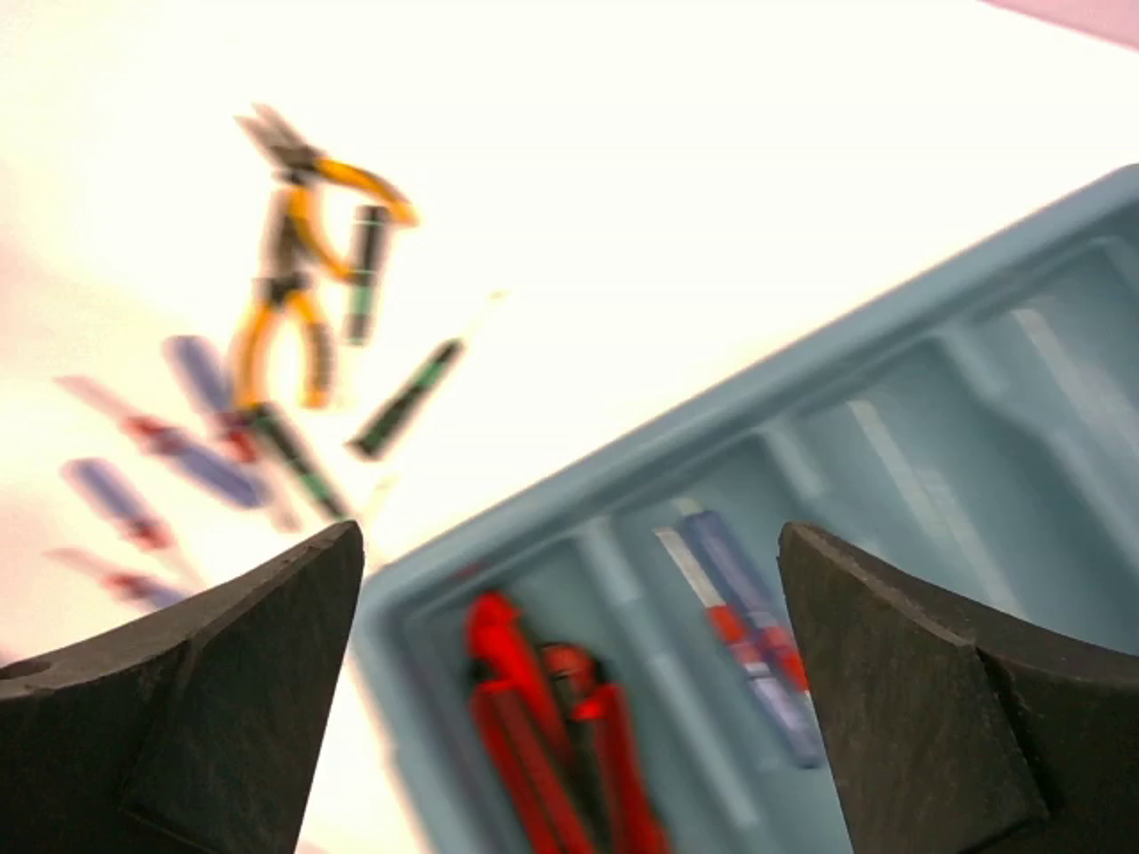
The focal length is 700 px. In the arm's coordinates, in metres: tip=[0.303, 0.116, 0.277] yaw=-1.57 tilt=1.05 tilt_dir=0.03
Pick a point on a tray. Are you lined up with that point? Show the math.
Tray: at (951, 427)
Where the gripper would land if lowered vertically: (592, 567)
Offset right in the picture: about 0.212 m
Offset up in the picture: about 0.079 m
Picture right, in the arm's axes = (cos(yaw), sin(yaw)) = (cos(-1.57), sin(-1.57)) = (0.001, -1.000)
Picture up, in the arm's axes = (-sin(yaw), cos(yaw)) = (1.000, 0.001)
Move = offset right * picture right + offset up * picture up = 0.212 * (0.001, -1.000) + 0.079 * (1.000, 0.001) = (0.079, -0.212) m
New position = tip + move = (0.303, 0.116) + (0.079, -0.212) = (0.382, -0.096) m
Distance to move = sqrt(0.079^2 + (-0.212)^2) = 0.226 m
Lined up (within 0.02 m)? 0.226 >= 0.02, so no
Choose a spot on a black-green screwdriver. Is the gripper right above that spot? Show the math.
Black-green screwdriver: at (374, 440)
Where the gripper would land if lowered vertically: (592, 567)
Offset right in the picture: about -0.143 m
Offset up in the picture: about 0.084 m
Picture right, in the arm's axes = (cos(yaw), sin(yaw)) = (cos(-1.57), sin(-1.57)) = (0.001, -1.000)
Picture up, in the arm's axes = (-sin(yaw), cos(yaw)) = (1.000, 0.001)
Move = offset right * picture right + offset up * picture up = -0.143 * (0.001, -1.000) + 0.084 * (1.000, 0.001) = (0.084, 0.143) m
New position = tip + move = (0.303, 0.116) + (0.084, 0.143) = (0.387, 0.259) m
Distance to move = sqrt(0.084^2 + 0.143^2) = 0.166 m
Lined up (within 0.02 m)? 0.166 >= 0.02, so no
